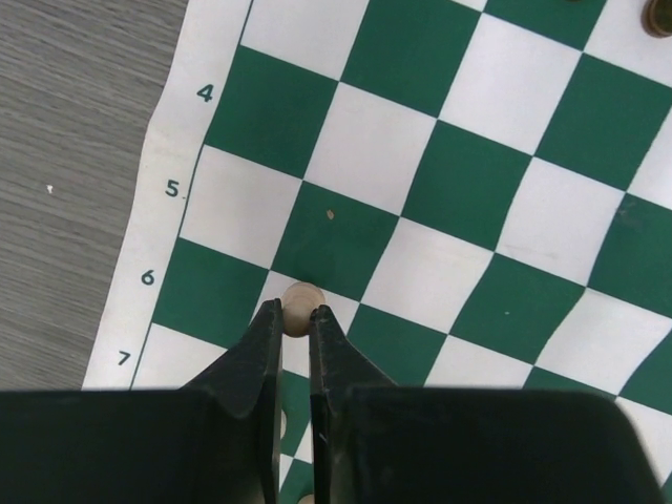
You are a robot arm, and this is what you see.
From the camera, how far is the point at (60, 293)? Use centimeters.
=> About 17.3 cm.
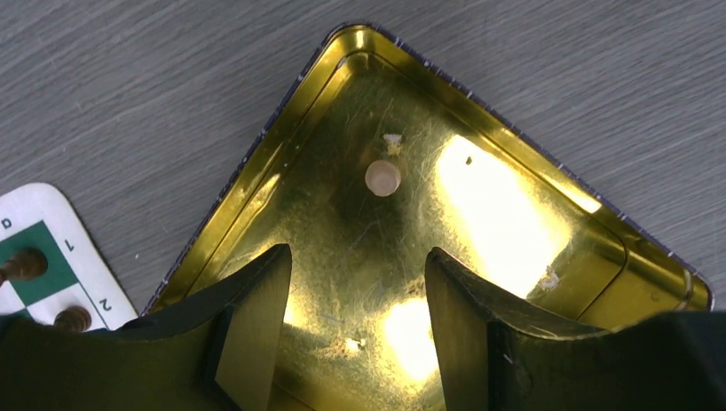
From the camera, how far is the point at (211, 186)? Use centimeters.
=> About 19.3 cm.
